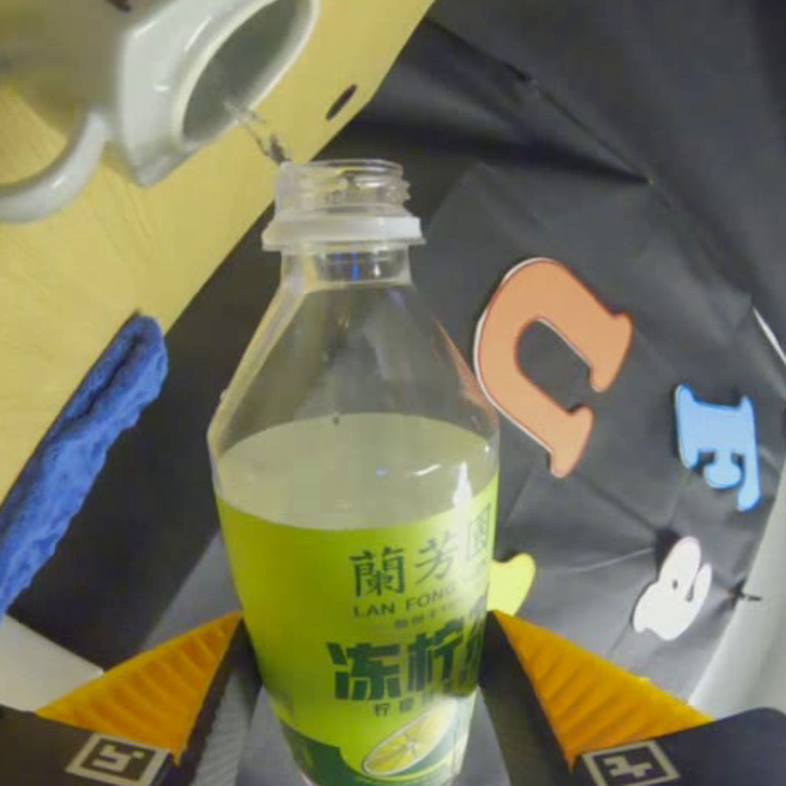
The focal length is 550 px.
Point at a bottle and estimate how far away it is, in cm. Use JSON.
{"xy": [356, 424], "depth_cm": 9.6}
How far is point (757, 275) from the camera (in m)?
1.03
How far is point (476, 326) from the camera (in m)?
0.83
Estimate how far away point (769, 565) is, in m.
1.26
